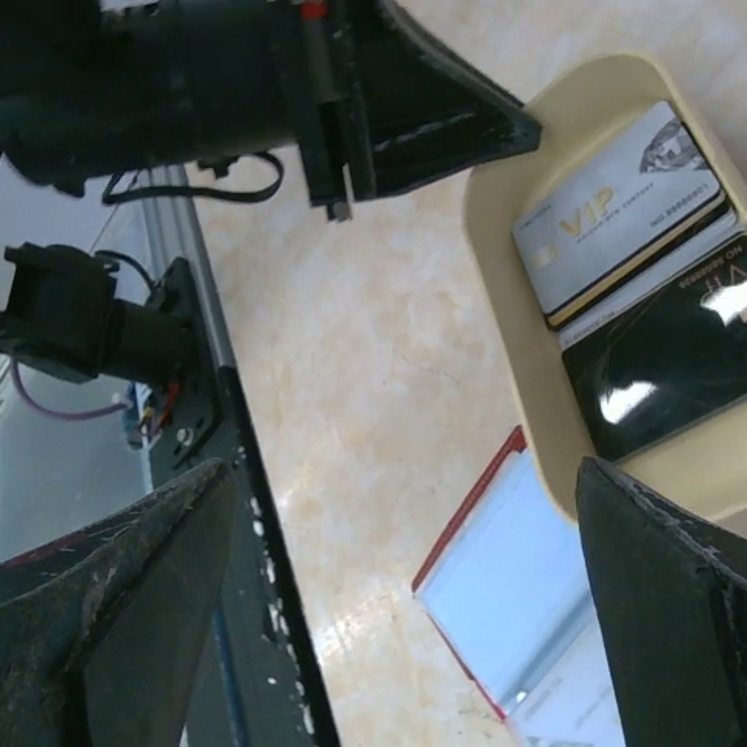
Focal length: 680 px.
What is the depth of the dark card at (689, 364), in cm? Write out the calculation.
True span ≈ 5.2 cm
Opposite edges: (652, 293), (714, 413)
Apparent span = √((714 - 652)² + (413 - 293)²) = 135 px
Depth = focal length × true span / apparent span = 680 × 5.2 / 135 = 26.2 cm
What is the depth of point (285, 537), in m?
0.424
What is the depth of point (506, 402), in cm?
32.7
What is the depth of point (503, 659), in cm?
28.4
